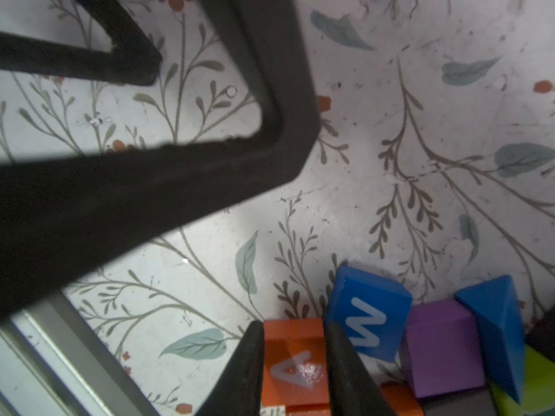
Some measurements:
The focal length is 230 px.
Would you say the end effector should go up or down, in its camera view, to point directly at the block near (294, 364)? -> Down
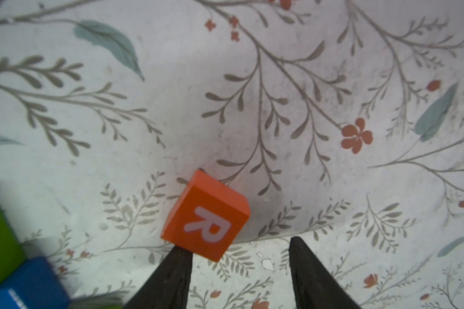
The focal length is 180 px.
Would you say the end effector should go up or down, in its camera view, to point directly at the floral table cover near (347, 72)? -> Up
